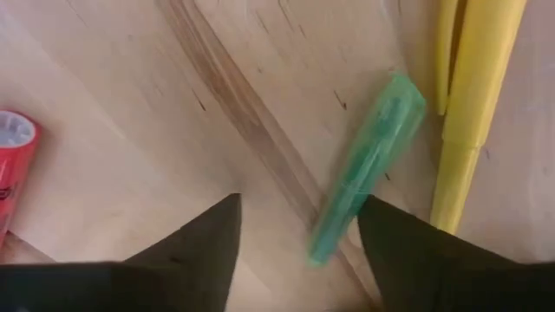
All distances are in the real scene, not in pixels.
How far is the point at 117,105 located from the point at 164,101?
0.055 ft

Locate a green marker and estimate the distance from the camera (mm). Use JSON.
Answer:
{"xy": [364, 165], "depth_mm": 96}

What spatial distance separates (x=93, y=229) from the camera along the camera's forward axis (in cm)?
13.2

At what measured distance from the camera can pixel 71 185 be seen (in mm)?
117

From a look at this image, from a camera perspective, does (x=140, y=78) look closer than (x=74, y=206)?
Yes

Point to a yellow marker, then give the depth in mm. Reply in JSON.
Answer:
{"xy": [473, 121], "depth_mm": 80}

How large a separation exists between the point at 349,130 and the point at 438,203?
0.143ft

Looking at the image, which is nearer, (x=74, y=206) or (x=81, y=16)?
(x=81, y=16)

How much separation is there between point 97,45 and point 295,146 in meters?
0.070

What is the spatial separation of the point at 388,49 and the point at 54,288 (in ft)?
0.291

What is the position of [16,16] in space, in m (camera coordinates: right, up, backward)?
(-0.075, 0.041, -0.081)

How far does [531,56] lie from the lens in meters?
0.079

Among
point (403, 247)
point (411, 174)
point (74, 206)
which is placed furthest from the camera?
point (74, 206)

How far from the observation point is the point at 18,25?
82 mm

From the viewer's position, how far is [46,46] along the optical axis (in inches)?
3.35

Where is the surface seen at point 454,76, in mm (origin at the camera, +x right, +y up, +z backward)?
(50, 22, -77)

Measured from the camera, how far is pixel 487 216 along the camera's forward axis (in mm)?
113

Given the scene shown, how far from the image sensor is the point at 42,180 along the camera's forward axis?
116 millimetres

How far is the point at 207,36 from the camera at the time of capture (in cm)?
8.1
